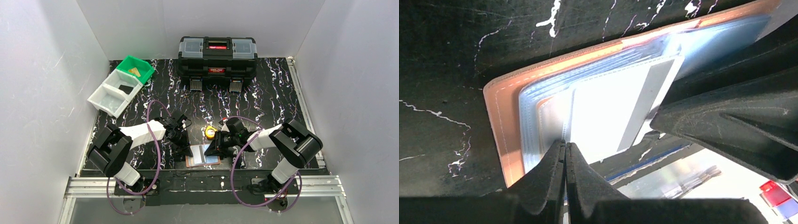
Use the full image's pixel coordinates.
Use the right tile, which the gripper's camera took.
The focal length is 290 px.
Camera view: the whitish credit card at [603, 117] left or right of the gripper?
right
